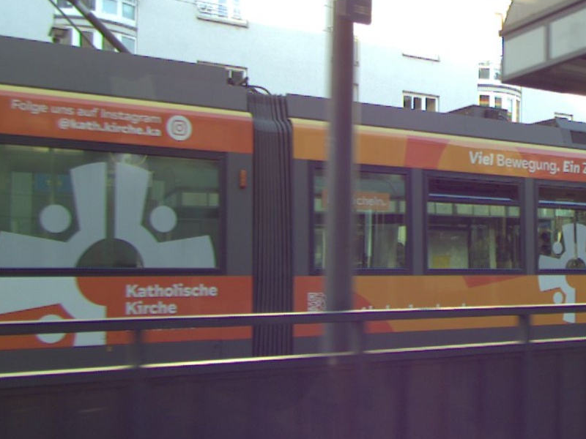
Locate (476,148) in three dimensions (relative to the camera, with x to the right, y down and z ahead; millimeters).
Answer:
(2396, -891, 9193)

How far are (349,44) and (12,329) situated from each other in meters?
5.53

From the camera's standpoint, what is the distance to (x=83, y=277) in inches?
288

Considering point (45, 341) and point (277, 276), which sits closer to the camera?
point (45, 341)

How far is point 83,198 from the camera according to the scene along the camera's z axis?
7361 mm

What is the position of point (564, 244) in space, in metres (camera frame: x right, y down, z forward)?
(3.81, 0.33, 9.71)

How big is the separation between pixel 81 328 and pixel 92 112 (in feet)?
6.66

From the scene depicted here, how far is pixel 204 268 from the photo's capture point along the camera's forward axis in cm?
777

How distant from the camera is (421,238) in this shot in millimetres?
8860

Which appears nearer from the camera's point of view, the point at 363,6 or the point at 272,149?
the point at 363,6

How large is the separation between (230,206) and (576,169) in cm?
511

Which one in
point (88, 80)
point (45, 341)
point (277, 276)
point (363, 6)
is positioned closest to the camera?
point (363, 6)

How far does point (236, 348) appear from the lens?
783 centimetres

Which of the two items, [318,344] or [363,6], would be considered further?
[318,344]

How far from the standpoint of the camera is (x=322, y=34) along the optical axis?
2421mm

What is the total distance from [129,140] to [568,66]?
4.55 meters

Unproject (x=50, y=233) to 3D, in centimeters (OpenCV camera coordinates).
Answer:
(-226, 13, 722)

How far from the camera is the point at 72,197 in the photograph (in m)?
7.33

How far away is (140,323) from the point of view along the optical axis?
749 cm

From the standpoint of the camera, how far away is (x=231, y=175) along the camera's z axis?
791cm

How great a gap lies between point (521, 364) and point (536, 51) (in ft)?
18.9

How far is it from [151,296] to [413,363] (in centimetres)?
344

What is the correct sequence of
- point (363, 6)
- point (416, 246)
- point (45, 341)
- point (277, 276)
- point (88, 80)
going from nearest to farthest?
point (363, 6) → point (45, 341) → point (88, 80) → point (277, 276) → point (416, 246)
